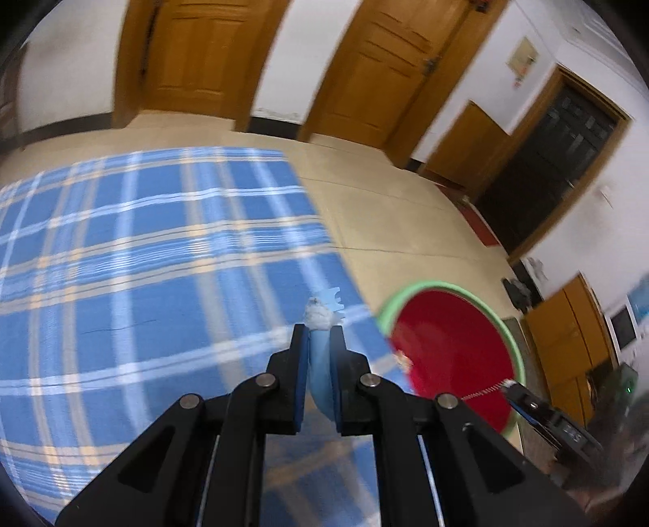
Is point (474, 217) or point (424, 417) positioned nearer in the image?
point (424, 417)

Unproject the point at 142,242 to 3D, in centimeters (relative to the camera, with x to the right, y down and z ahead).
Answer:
(-14.1, -2.0, 16.0)

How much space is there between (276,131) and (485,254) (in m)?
1.829

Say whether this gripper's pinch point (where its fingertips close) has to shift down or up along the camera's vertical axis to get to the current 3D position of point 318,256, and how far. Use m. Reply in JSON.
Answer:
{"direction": "up", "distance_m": 0.045}

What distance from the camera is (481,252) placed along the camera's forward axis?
168.1 centimetres

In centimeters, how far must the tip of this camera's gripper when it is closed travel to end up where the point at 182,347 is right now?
8.7

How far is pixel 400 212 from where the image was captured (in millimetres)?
1493

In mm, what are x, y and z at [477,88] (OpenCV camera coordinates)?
(1268, -1458, 1321)

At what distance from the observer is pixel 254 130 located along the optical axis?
1.437 meters

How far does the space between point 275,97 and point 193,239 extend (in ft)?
5.023

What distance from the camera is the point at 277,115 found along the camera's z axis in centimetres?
139.7

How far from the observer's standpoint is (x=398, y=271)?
3.729 feet

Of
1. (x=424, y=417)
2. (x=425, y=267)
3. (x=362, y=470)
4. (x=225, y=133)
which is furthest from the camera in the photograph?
(x=225, y=133)

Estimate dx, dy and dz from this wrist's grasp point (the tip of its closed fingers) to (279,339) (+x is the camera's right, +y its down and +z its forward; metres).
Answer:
(-0.028, 0.013, 0.029)

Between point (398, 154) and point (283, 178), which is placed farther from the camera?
point (398, 154)

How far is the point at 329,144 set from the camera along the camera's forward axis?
1.726 metres

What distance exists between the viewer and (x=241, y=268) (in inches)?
7.17

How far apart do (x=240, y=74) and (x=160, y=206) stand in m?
1.657

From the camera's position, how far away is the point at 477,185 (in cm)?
214.8

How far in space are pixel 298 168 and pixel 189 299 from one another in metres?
1.348

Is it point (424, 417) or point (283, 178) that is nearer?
point (424, 417)

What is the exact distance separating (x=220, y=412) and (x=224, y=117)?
192.5cm

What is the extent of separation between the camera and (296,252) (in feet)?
0.696

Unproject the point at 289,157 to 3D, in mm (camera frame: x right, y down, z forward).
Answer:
(-198, -677, 1408)

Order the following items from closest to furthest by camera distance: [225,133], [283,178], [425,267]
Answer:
[283,178] → [425,267] → [225,133]

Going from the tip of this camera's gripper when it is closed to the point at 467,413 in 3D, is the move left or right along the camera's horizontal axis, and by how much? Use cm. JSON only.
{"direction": "right", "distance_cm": 4.2}

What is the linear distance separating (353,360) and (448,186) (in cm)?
268.3
